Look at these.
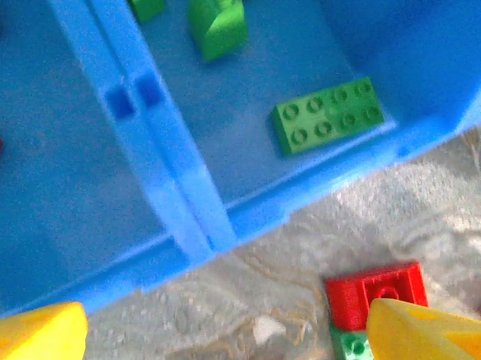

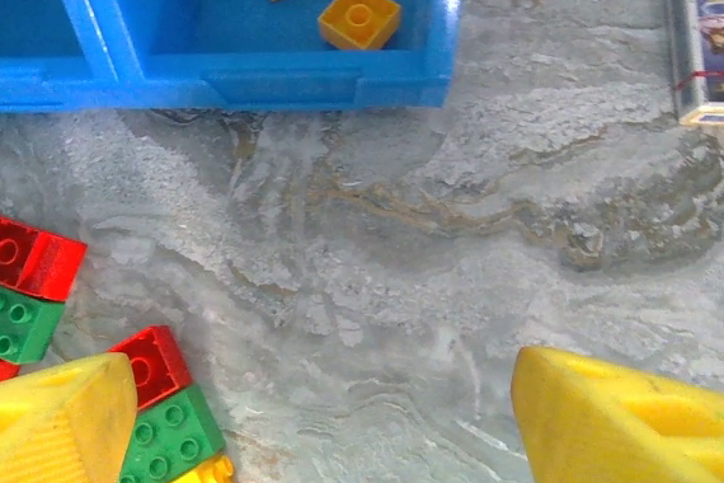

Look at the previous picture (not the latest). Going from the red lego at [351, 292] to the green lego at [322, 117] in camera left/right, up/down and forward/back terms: 1.9 cm left, 10.9 cm up and 0.0 cm back.
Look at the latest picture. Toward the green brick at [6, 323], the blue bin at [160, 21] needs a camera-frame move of 8.0 cm left, 15.1 cm down and 0.4 cm forward.
